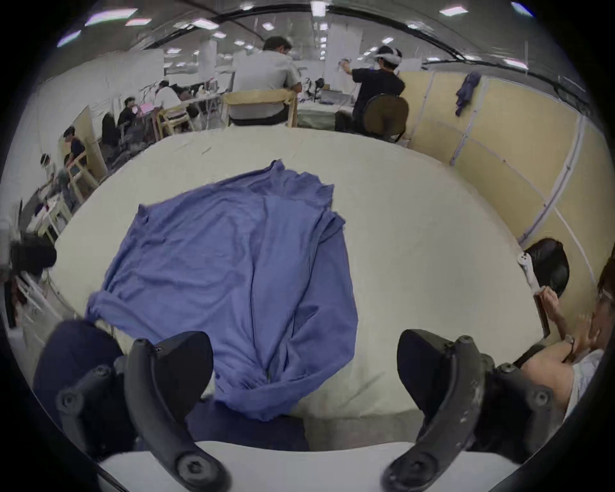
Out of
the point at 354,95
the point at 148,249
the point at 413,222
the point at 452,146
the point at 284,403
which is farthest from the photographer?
the point at 354,95

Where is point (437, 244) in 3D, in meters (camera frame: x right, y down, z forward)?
(0.306, -0.005, 0.360)

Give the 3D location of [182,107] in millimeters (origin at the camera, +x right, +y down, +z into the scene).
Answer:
(-2115, -2338, 1966)

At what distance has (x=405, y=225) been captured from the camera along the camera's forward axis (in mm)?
390

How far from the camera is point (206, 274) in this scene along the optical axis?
0.263m

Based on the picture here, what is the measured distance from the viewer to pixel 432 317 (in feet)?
0.799

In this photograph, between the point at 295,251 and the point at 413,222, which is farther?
the point at 413,222

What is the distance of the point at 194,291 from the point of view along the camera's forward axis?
0.241 meters

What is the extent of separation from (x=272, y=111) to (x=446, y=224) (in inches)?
48.54

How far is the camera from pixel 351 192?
0.457m

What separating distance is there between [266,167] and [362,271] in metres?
0.430

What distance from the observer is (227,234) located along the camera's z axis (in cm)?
32.3

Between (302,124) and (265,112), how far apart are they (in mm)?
838

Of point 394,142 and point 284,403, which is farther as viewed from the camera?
point 394,142

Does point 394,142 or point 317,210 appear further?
point 394,142

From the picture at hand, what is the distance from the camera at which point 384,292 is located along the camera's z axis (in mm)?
274

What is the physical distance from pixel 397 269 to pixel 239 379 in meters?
0.303

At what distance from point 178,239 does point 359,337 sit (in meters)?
0.368

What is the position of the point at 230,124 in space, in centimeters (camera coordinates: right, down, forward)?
(-61.7, -97.2, 114.6)

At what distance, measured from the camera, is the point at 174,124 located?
2.065 m

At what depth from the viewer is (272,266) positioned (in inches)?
11.08

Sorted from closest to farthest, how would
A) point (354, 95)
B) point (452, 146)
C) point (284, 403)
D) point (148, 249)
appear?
point (284, 403) < point (148, 249) < point (452, 146) < point (354, 95)

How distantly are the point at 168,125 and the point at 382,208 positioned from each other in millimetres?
3538
